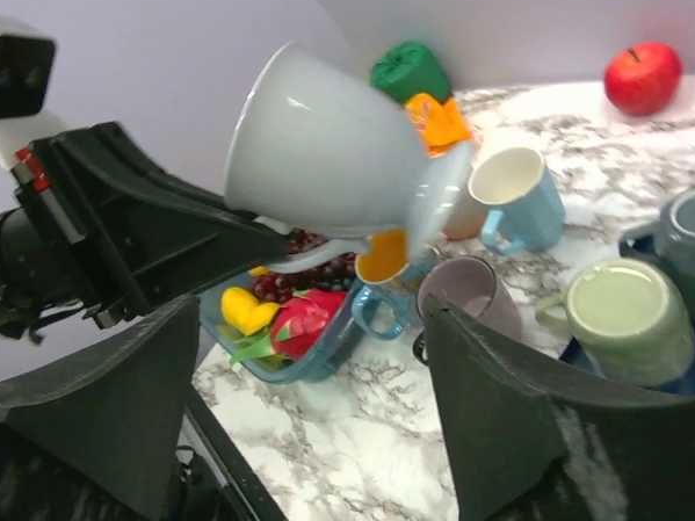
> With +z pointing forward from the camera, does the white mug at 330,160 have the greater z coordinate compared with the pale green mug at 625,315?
No.
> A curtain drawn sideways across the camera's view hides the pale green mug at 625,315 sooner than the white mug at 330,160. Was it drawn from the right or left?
Right.
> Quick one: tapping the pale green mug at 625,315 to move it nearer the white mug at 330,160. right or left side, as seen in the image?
Right.
